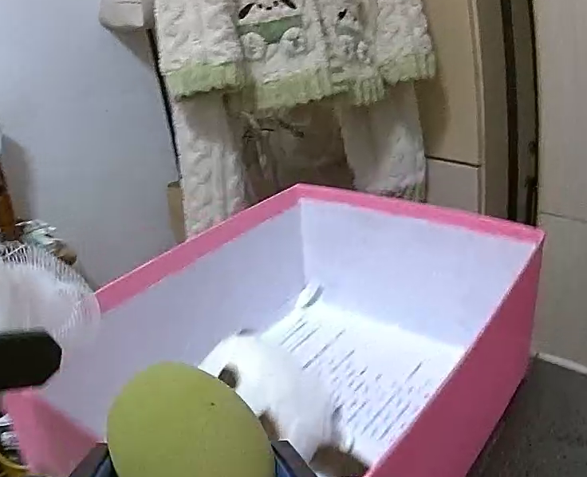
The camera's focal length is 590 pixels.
* **farther of the pink box at (502, 321) and the printed sheet at (372, 376):** The printed sheet
* **farther of the green egg-shaped sponge at (189, 456) and the dark table at (580, 433):** The dark table
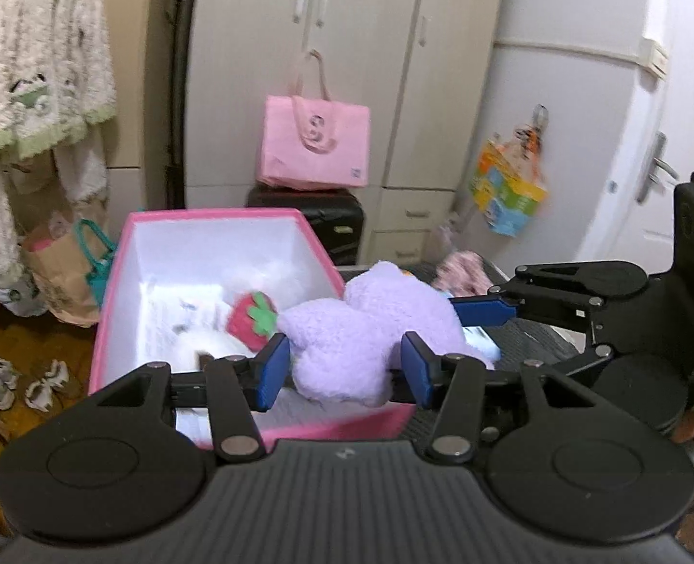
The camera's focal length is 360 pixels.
* **farther of the pink box at (223, 254) and the pink tote at (315, 145):** The pink tote
* **farther of the spot at (425, 149) and the spot at (572, 426):** The spot at (425, 149)
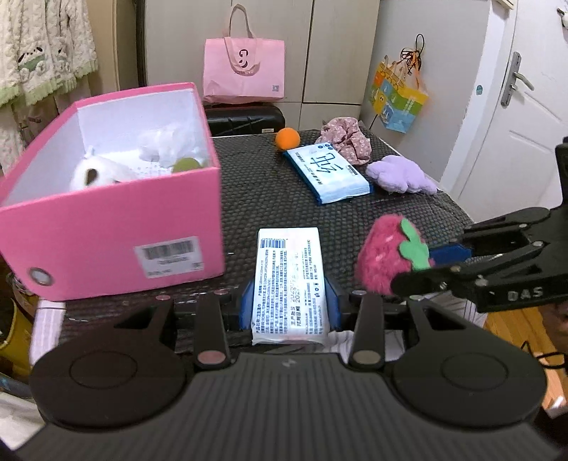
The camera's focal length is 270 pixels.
* **farther of the blue-white tissue pack at (328, 172) and the white tissue pack at (288, 280):** The blue-white tissue pack
* **farther of the pink box at (107, 231) and the lilac plush at (401, 174):** The lilac plush
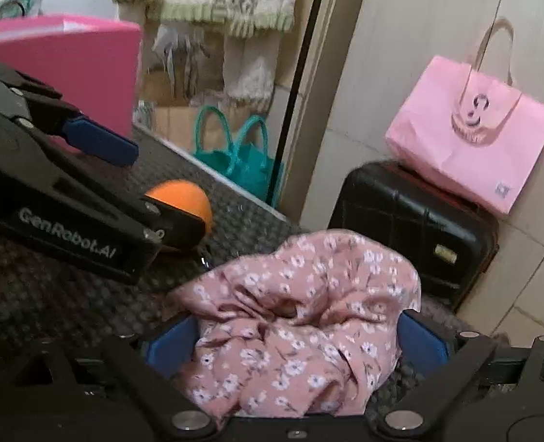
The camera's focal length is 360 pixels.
* **farther of the spot at (53, 307) and the crumpled pink floral cloth at (296, 325):** The spot at (53, 307)
* **farther of the spot at (88, 277) and the spot at (490, 91):** The spot at (490, 91)
